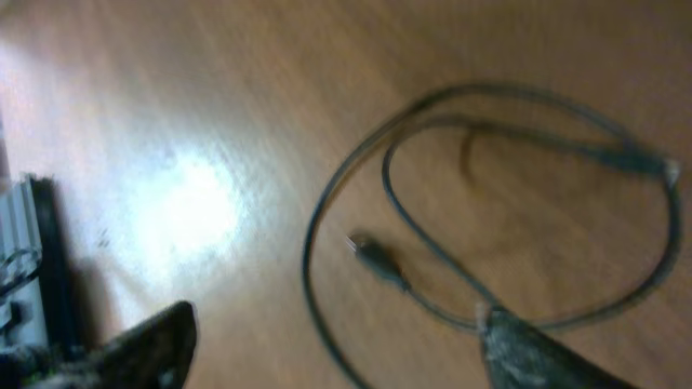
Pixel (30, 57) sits 44.2 cm from the camera.
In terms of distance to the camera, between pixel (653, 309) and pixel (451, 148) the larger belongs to pixel (451, 148).
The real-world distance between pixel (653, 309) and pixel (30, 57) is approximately 64.8 cm.
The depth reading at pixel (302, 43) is 27.7 cm.
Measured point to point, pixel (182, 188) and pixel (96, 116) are 16.1 cm apart.
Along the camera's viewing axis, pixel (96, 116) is 35.7 cm out.
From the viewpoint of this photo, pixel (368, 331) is 20.2 cm away.
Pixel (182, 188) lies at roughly 28.5 cm from the camera.
